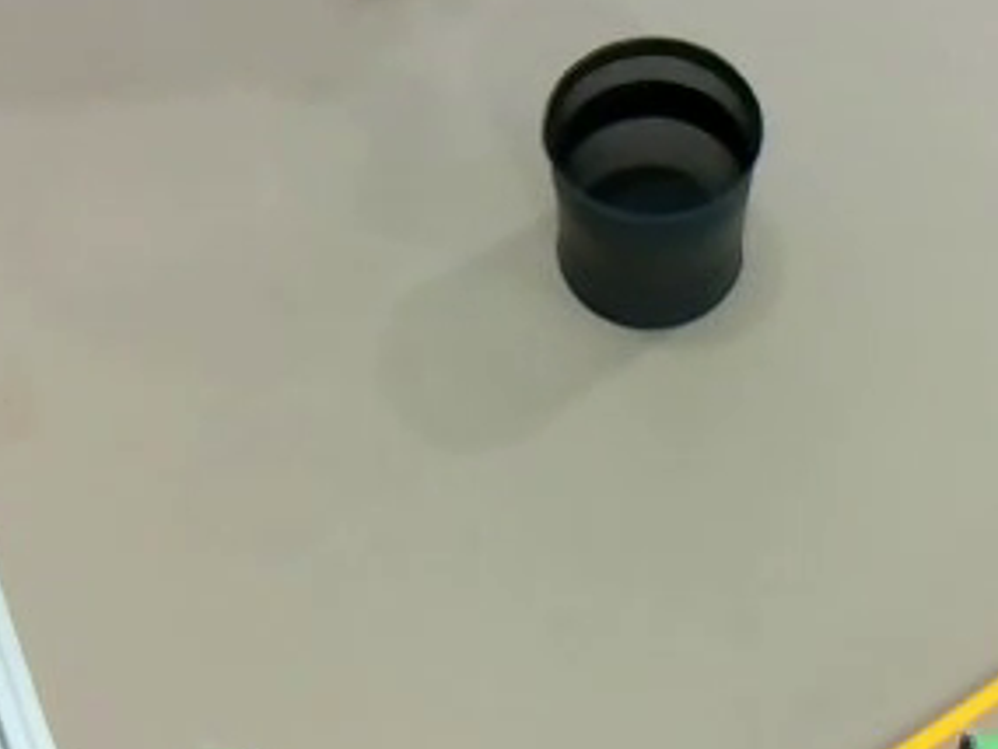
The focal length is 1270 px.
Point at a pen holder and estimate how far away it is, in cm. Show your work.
Location: (649, 120)
Edges: (653, 40), (653, 327)
Apparent size = 327 - 40 = 287 px
Actual size: about 11.9 cm
Distance from the camera = focal length * actual size / apparent size = 1270 * 11.9 / 287 = 52.7 cm
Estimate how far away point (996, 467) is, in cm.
51.9
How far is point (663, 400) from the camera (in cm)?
53.3
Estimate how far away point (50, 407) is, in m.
0.54
